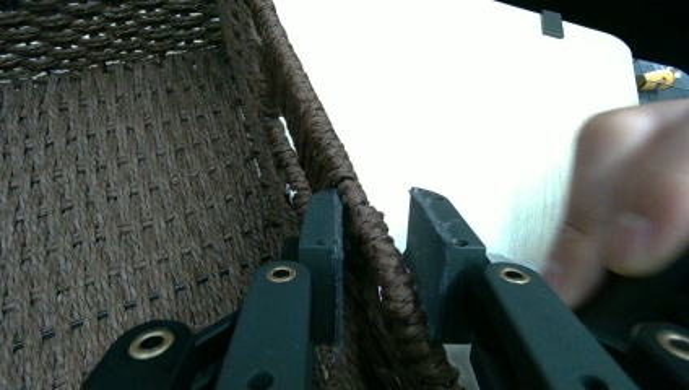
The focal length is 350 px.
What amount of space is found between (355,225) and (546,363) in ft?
0.179

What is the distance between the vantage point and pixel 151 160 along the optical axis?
0.231 meters

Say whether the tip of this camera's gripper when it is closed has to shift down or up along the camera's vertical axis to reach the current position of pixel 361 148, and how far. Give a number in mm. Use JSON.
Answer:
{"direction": "up", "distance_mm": 42}

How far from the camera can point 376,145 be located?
0.864 ft

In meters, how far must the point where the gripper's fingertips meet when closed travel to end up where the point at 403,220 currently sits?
0.123

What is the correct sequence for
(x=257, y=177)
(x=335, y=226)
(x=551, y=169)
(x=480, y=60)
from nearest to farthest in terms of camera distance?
(x=335, y=226), (x=257, y=177), (x=551, y=169), (x=480, y=60)

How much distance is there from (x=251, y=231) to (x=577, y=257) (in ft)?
0.560

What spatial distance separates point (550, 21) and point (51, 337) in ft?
1.620

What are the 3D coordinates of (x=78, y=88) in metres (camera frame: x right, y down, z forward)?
(-0.190, -0.076, 0.249)

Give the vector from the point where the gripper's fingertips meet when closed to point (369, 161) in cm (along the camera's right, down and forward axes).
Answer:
(0.9, -3.2, 14.1)

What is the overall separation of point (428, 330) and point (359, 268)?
24 millimetres

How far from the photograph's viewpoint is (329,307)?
7.8 cm

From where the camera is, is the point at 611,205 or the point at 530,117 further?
the point at 530,117

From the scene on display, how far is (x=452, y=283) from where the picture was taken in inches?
2.99

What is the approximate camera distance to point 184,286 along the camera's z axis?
0.643 feet

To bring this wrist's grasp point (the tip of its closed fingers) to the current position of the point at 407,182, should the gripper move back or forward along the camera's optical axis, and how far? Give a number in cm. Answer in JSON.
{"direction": "forward", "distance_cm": 13.5}

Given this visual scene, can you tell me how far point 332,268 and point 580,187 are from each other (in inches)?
2.84

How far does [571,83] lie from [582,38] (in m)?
0.085

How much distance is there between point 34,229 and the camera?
0.656 feet

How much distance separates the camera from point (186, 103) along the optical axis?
255 millimetres

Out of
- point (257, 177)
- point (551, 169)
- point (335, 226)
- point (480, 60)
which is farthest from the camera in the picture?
point (480, 60)

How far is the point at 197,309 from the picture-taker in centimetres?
19.1

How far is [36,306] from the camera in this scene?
0.182 m

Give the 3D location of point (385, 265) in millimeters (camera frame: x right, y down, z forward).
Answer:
(10, 17, 86)

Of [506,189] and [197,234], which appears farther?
[506,189]

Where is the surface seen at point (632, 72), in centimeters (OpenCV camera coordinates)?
(28.8, -12.3, 34.9)
